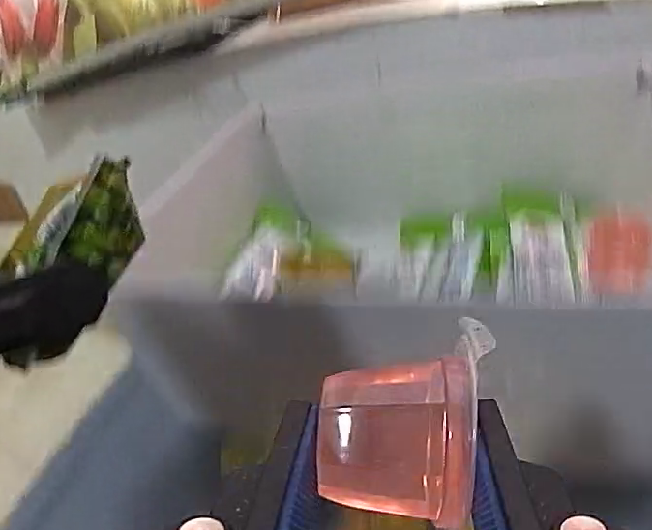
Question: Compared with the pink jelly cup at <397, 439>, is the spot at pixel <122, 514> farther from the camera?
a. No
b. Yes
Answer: b. Yes

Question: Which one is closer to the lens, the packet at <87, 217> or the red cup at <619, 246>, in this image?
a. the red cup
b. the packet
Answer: b. the packet

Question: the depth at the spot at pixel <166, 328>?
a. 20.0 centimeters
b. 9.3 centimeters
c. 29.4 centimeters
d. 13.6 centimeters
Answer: c. 29.4 centimeters

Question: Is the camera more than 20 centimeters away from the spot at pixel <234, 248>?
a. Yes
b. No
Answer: a. Yes

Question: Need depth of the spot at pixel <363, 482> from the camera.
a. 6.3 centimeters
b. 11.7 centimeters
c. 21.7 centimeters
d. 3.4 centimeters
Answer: b. 11.7 centimeters

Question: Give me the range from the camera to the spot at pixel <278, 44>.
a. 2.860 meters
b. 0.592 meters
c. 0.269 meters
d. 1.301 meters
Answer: b. 0.592 meters

